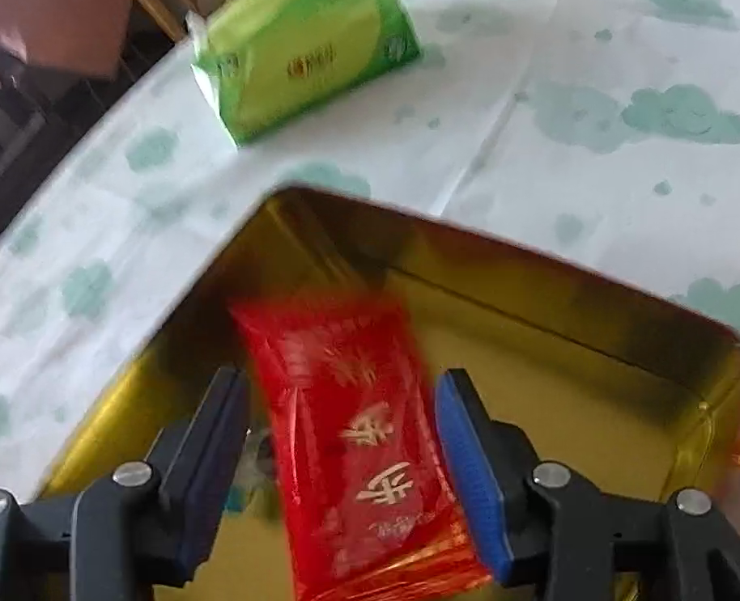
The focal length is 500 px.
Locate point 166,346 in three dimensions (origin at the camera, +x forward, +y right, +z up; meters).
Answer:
(0.169, -0.073, -0.018)

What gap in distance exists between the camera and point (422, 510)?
13.3 cm

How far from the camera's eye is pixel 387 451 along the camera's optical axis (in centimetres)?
14.7

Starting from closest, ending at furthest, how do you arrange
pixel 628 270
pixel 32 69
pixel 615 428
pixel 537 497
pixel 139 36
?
pixel 537 497 → pixel 615 428 → pixel 628 270 → pixel 32 69 → pixel 139 36

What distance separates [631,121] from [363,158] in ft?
0.459

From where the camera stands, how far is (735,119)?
0.594ft

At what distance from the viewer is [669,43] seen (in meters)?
0.220

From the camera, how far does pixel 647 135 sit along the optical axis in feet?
0.645

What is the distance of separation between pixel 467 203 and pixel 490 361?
0.077 m

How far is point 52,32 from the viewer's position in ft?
4.838

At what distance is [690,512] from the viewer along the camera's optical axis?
0.069 meters

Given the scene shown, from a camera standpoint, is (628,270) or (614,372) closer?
(614,372)

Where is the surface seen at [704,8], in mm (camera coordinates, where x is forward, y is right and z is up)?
(223, 220, 177)

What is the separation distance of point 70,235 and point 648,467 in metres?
0.385

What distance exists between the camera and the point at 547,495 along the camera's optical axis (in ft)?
0.250

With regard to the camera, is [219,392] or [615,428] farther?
[615,428]

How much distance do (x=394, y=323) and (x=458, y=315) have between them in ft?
0.079
